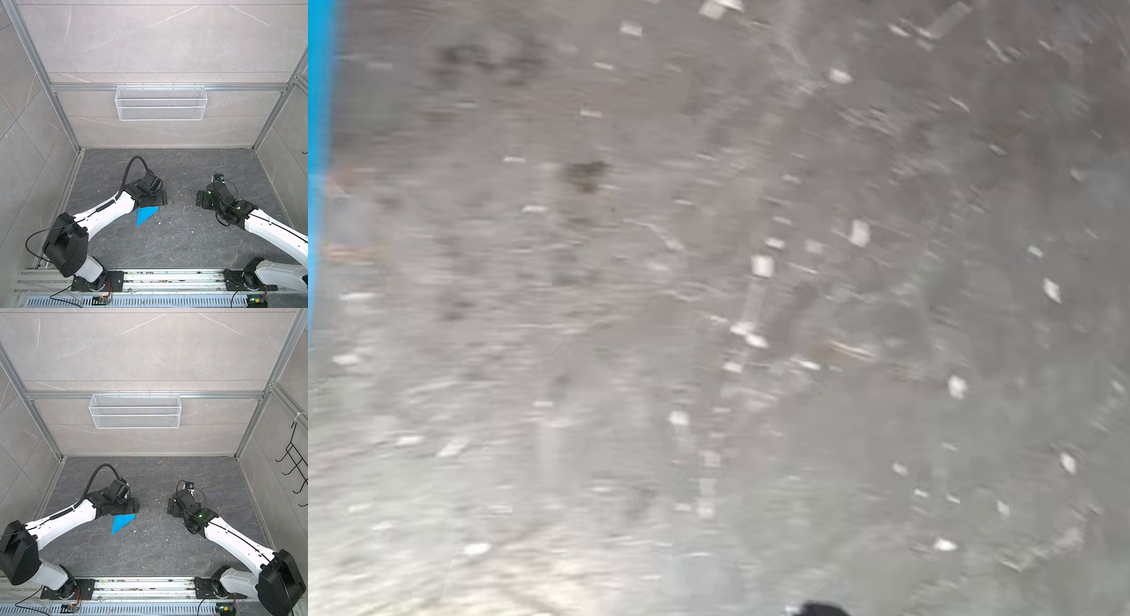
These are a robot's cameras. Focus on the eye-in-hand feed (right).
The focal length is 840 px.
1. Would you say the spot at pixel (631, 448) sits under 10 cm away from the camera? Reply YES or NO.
NO.
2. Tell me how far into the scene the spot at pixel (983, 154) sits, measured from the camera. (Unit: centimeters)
I'd say 30.8 cm.
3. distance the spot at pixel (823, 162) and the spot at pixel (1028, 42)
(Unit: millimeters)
Around 93 mm, point to point.
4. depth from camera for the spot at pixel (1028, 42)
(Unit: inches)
Maybe 12.4 in.
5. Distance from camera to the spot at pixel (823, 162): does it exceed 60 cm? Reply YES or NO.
NO.
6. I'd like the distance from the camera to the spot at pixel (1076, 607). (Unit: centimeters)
Around 35.5 cm.
